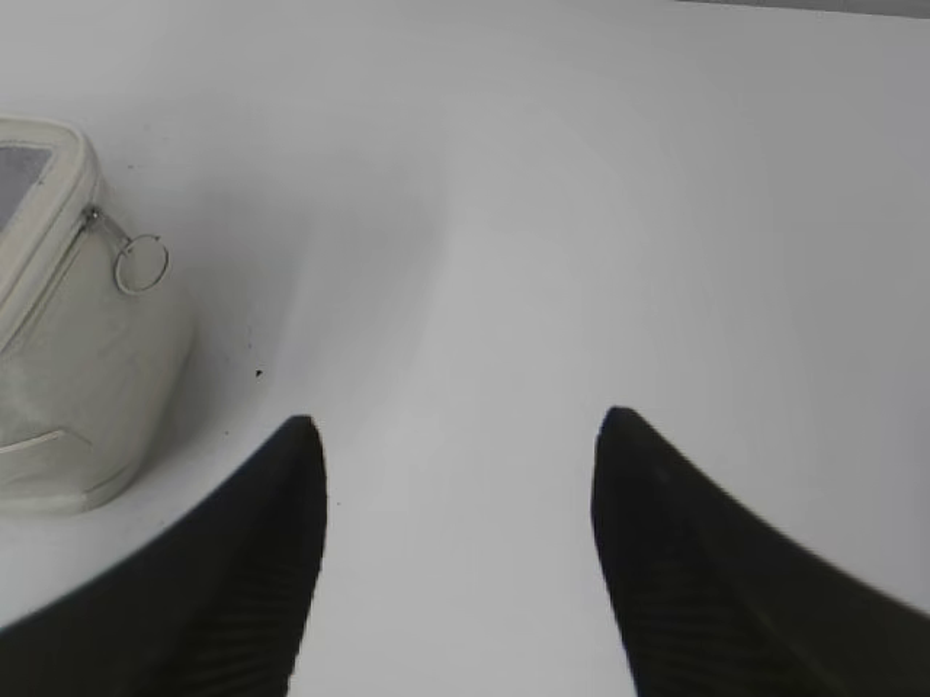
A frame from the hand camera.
1. Is the bag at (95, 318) still farther away than 300 millimeters along the line the tool tip is pointing?
no
2. If I wanted my jaws lined up with the bag, how far would I slide sideways? [mm] Tell me briefly.
154 millimeters to the left, roughly.
